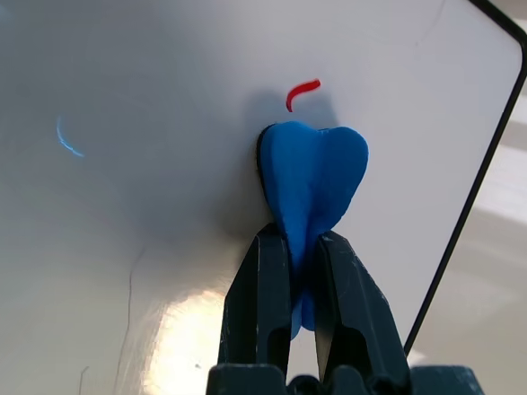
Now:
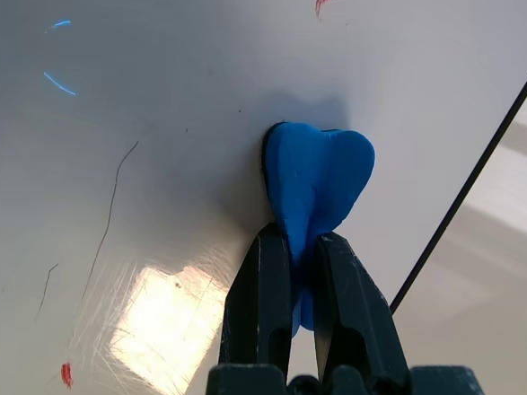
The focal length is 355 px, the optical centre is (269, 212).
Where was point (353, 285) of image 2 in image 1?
on the gripper
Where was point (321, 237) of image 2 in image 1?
on the gripper
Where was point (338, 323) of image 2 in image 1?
on the gripper
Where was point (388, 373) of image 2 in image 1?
on the gripper
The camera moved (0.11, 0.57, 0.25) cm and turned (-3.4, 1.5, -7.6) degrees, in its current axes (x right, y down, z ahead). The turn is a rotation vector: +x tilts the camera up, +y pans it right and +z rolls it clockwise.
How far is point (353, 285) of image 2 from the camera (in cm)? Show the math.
In image 1: it moves with the camera, so can't triangulate
Estimated depth: about 9.2 cm
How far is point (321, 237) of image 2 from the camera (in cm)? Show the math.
In image 1: it moves with the camera, so can't triangulate
Estimated depth: about 11.2 cm
